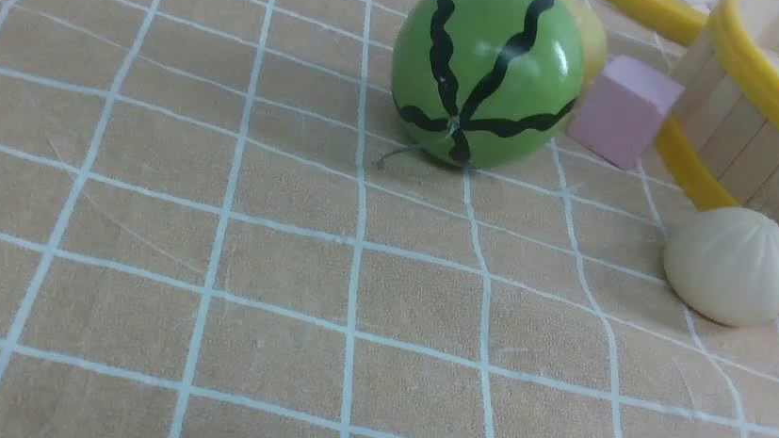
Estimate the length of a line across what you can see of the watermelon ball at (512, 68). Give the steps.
Real span ≈ 7.0 cm
Opposite edges: (392, 68), (582, 68)
Span in the image = 582 − 392 = 190 px
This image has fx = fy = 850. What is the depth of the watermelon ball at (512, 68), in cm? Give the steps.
Distance from the camera = focal length × real span / span in the image = 850 × 7.0 / 190 = 31.3 cm
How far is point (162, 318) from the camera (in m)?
0.248
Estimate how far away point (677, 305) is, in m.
0.342
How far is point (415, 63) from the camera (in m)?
0.314
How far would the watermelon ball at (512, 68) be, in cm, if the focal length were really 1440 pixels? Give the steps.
Distance from the camera = focal length × real span / span in the image = 1440 × 7.0 / 190 = 53.1 cm
